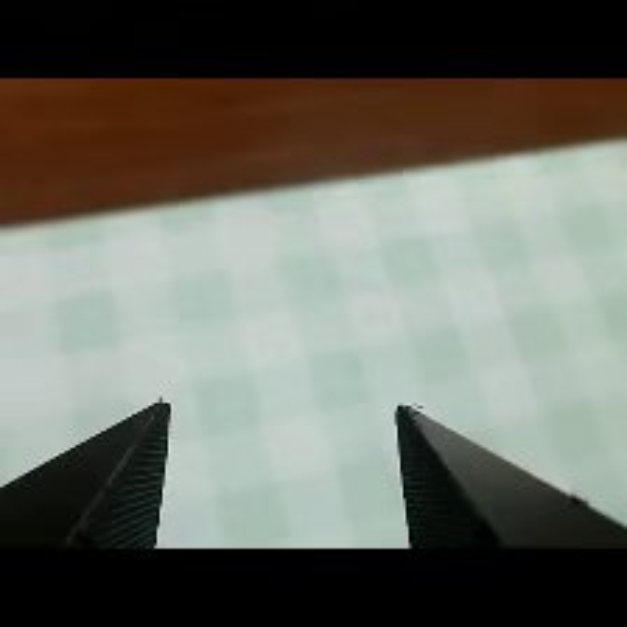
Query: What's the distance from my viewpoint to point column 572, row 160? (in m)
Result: About 0.564 m.
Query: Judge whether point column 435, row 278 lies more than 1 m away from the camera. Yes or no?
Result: No.
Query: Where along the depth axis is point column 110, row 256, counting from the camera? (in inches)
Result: About 18.4 in.
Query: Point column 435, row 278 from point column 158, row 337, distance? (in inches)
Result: About 8.2 in.
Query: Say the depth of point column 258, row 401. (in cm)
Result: About 44.6 cm.
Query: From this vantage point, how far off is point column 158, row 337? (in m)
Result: About 0.452 m.
